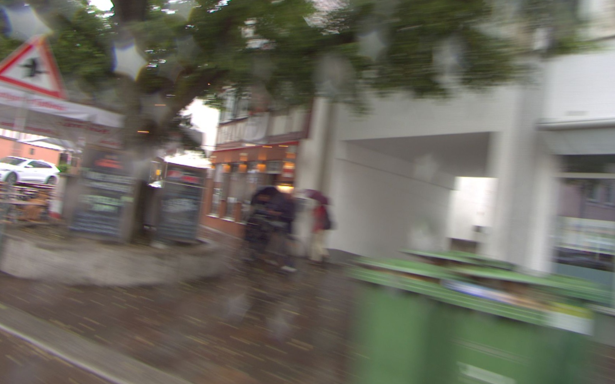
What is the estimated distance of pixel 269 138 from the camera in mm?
11577

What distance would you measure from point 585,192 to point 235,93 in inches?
377

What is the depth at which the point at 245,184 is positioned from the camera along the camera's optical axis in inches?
500

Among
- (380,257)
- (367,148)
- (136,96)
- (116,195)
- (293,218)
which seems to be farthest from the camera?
(380,257)

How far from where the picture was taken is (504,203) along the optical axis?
652 centimetres

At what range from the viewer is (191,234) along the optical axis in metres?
6.59

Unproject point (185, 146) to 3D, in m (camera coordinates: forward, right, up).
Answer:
(7.60, -2.38, 0.86)

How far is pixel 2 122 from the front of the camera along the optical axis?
372 inches

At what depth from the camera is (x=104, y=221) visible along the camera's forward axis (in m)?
5.48

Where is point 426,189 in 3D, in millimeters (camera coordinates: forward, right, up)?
(12017, 3826, 66)

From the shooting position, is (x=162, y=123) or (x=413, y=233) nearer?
(x=162, y=123)

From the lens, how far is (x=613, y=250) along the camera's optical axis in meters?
5.54

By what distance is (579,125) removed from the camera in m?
5.62

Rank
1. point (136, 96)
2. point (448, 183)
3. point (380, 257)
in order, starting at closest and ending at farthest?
point (136, 96) → point (380, 257) → point (448, 183)

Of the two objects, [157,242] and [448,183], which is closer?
[157,242]

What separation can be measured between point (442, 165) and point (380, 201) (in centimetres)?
216

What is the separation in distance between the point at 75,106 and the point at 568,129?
8225 mm

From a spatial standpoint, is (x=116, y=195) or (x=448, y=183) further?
(x=448, y=183)

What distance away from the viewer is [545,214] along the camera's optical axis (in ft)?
19.8

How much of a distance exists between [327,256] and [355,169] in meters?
2.53

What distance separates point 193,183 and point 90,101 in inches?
108

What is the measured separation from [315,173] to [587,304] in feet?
25.3

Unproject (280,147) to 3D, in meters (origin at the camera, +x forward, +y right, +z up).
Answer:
(10.91, -0.76, 1.23)
